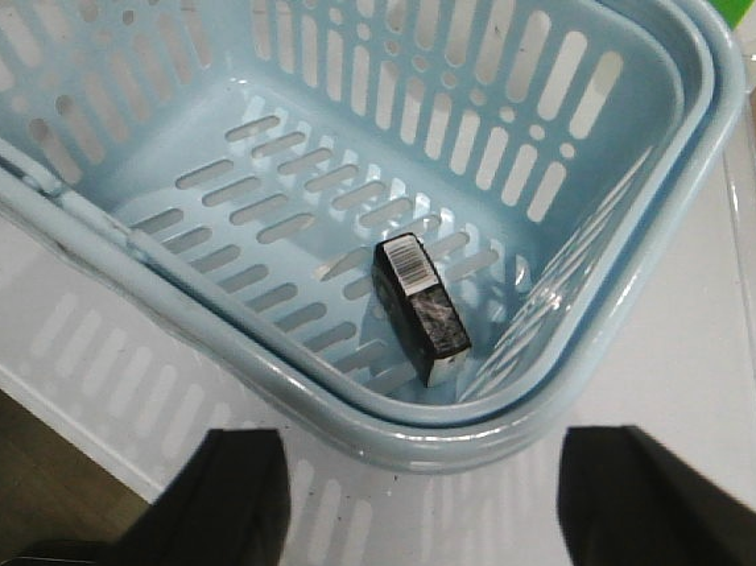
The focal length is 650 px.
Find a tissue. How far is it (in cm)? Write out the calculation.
Location: (421, 308)
Opposite edges: (385, 240), (449, 369)
Apparent size = √((449 − 385)² + (369 − 240)²) = 144 px
True size ≈ 7.6 cm
Distance = focal length × true size ÷ apparent size = 650 × 7.6 ÷ 144 = 34.3 cm
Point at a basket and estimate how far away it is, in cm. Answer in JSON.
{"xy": [517, 434], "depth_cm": 18.6}
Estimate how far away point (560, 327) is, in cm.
20.0
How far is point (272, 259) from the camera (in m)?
0.399
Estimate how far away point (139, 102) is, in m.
0.392
